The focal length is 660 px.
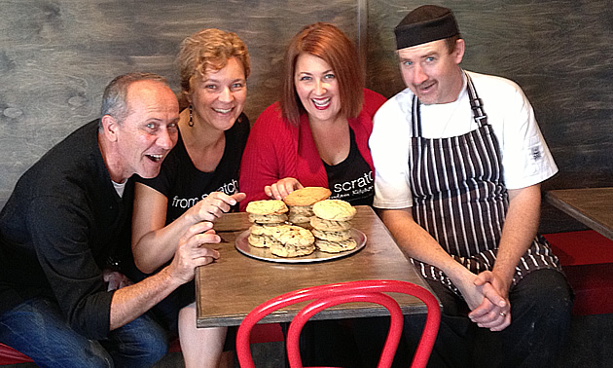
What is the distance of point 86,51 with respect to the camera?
3057 millimetres

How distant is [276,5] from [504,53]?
1.15 m

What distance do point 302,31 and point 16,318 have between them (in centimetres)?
155

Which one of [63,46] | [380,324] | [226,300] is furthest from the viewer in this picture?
[63,46]

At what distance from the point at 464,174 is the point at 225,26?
1.33m

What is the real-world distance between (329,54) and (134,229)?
3.37 feet

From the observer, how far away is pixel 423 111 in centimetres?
270

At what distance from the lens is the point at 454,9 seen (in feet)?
10.6

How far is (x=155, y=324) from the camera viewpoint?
7.84 feet

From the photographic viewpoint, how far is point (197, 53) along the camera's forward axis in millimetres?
2561

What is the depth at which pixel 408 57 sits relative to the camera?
2.59m

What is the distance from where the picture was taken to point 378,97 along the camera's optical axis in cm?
302

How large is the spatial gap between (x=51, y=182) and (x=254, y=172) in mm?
846

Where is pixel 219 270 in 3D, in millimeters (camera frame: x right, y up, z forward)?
(-251, -249, 1917)

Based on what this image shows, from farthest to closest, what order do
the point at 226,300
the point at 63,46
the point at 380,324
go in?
the point at 63,46 → the point at 380,324 → the point at 226,300

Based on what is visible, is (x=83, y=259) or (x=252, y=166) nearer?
(x=83, y=259)

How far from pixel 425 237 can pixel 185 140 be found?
1.01 meters

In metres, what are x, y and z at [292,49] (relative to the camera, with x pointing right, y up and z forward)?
(-0.06, 0.55, 2.73)

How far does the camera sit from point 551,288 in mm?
2336

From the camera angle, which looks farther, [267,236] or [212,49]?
[212,49]

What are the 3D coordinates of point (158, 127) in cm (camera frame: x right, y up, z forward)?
(-51, 19, 226)

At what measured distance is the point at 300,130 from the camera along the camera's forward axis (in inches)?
111

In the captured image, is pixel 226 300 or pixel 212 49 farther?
pixel 212 49
